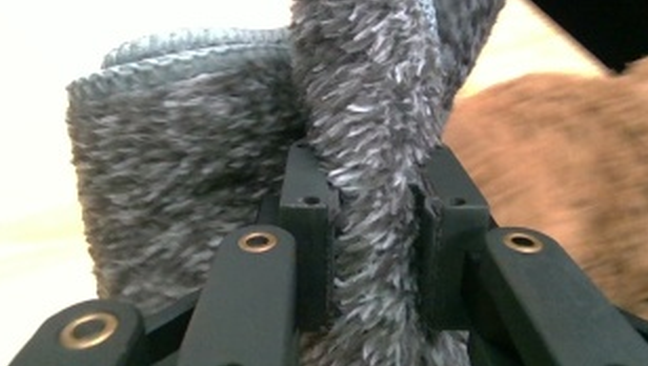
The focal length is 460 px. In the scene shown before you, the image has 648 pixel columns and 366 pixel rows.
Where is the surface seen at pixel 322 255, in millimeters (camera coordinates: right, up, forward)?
(0, -13, 83)

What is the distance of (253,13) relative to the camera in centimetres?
37.7

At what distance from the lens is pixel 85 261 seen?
0.224 meters

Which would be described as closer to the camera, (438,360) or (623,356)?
(623,356)

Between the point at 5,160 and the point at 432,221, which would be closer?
the point at 432,221

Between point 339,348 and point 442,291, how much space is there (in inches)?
0.87

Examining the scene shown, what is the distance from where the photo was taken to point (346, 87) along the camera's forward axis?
9.6cm

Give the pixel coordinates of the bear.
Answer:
(609, 163)

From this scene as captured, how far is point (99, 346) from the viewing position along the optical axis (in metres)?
0.058

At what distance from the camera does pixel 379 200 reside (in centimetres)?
8.9

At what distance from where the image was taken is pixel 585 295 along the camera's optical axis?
6.3 centimetres

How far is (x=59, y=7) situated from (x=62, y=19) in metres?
0.014

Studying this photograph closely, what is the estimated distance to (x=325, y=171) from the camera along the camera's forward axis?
0.094 metres

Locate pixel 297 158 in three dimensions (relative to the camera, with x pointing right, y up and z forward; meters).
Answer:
(-0.006, 0.005, 0.099)

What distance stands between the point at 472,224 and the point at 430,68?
0.119ft

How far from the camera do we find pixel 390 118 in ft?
0.306

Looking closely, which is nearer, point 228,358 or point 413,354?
point 228,358

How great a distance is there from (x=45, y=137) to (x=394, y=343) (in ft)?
0.816
